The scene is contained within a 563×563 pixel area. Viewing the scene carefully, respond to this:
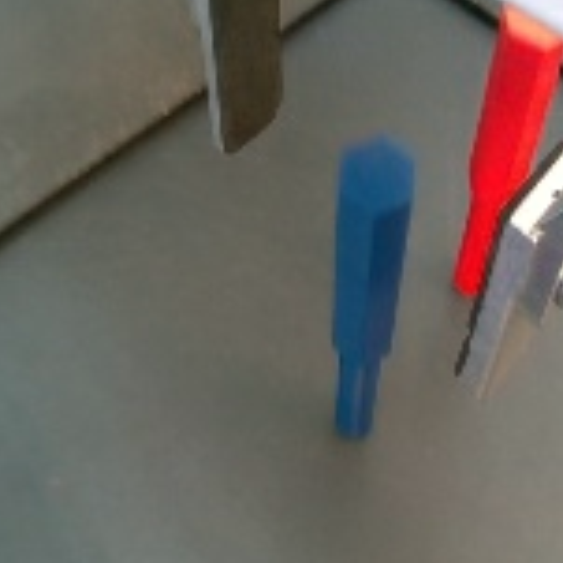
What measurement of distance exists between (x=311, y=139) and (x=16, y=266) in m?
0.15

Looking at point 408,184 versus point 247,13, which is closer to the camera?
point 247,13

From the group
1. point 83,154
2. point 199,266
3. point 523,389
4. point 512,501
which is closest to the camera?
point 512,501

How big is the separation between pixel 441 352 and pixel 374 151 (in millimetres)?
109

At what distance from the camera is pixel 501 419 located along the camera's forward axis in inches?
9.09

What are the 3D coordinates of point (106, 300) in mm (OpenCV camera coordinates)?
(-79, 7, 269)

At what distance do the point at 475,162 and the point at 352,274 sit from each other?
0.08m

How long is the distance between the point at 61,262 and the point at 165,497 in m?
0.11

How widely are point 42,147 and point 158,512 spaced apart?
15.0 centimetres

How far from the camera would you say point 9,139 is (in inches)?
11.15

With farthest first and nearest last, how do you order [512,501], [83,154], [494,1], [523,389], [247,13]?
[494,1] > [83,154] > [523,389] > [512,501] > [247,13]

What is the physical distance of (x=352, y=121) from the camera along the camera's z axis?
1.064 feet

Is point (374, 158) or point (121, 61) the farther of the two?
point (121, 61)

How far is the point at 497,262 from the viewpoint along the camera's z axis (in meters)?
0.11

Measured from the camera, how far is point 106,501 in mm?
221

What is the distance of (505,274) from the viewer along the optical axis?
0.11m

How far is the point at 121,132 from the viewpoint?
1.016ft

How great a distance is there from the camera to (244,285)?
10.64 inches

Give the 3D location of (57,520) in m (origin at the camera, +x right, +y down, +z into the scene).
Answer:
(-0.084, 0.067, 0.219)

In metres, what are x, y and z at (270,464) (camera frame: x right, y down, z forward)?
(-0.004, 0.054, 0.226)

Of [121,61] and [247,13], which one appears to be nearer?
[247,13]

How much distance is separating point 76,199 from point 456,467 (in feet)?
0.68

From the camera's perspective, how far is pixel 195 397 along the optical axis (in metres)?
0.24
